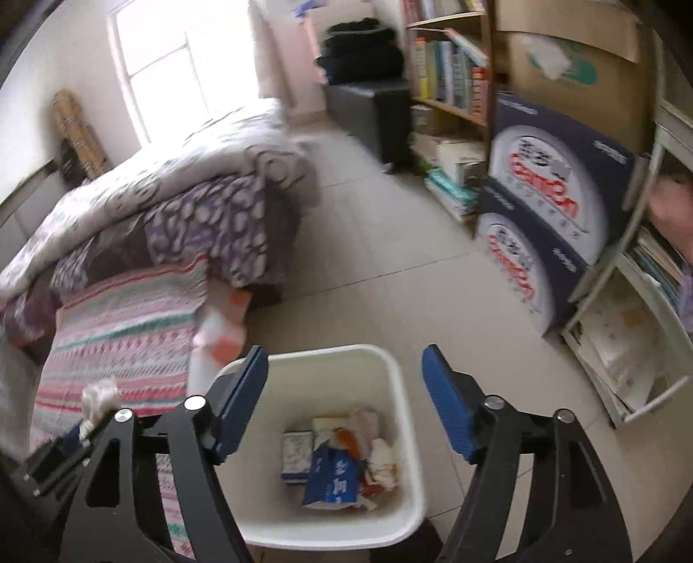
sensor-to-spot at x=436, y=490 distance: 363 mm
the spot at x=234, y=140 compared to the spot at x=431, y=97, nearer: the spot at x=234, y=140
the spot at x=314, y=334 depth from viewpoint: 639 mm
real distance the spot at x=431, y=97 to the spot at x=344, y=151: 734 mm
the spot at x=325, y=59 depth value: 1209 mm
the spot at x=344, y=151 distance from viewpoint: 1418 mm
